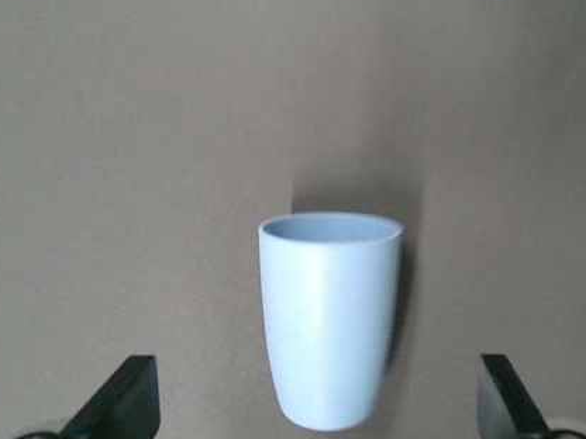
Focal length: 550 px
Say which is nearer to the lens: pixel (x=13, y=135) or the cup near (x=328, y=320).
cup near (x=328, y=320)
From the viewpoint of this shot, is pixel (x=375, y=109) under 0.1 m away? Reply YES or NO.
NO
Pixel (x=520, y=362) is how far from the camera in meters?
0.328
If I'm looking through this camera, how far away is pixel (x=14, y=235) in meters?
0.370
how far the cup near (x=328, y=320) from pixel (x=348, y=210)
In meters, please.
0.083
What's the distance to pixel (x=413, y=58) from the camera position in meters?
0.324
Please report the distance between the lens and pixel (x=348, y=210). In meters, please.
0.336
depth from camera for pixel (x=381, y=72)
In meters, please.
0.327
